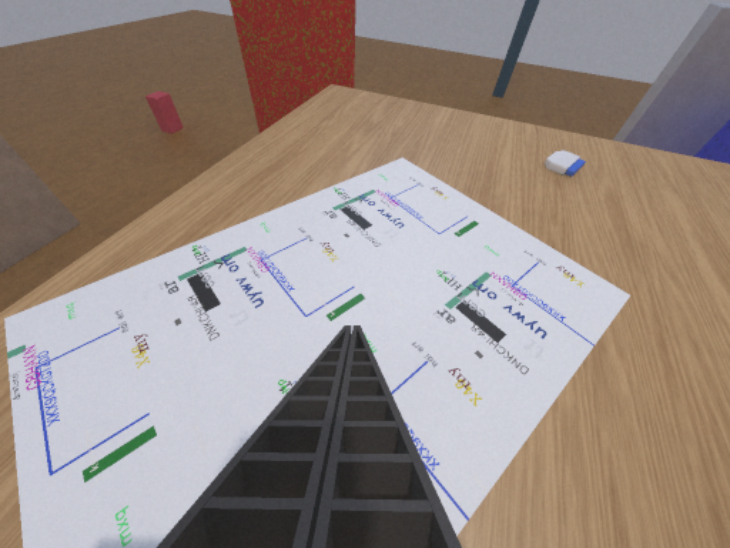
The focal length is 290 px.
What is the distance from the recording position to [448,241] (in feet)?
0.687

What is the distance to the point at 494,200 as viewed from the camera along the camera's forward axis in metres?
0.246

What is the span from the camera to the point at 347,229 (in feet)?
0.697

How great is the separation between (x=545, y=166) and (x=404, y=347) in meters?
0.255

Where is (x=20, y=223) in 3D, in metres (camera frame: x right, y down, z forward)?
(-1.338, -0.197, 1.120)

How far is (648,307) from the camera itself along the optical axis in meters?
0.181

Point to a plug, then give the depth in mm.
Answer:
(563, 163), 276 mm

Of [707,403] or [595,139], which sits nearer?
[707,403]

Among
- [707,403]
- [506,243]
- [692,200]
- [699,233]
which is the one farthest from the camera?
[692,200]

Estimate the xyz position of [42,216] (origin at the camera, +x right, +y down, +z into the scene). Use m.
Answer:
(-1.314, -0.235, 1.173)

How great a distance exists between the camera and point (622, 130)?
53.69 inches

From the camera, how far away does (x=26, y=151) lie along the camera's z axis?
65.44 inches

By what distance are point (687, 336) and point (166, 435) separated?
27.9cm

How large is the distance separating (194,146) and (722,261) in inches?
87.34

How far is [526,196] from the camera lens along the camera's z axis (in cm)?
25.3

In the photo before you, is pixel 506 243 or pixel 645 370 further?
pixel 506 243

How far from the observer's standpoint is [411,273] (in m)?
0.188

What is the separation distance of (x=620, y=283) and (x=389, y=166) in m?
0.199
